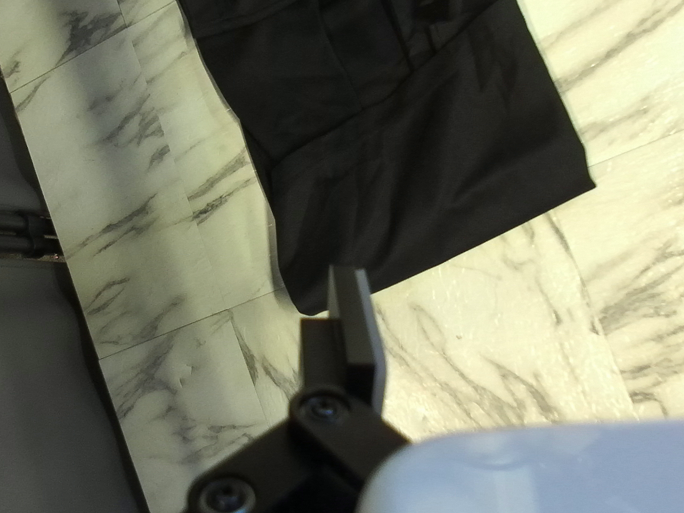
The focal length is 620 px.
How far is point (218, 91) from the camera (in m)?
0.604
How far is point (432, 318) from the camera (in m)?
0.550
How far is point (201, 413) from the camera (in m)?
0.618
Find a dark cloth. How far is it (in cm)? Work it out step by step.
Position in the image: (414, 142)
Opposite edges: (246, 141), (529, 34)
Span in the image = √((529 − 246)² + (141 − 34)²) = 303 px
Actual span ≈ 25.9 cm
Depth = focal length × actual span ÷ span in the image = 620 × 25.9 ÷ 303 = 53.0 cm
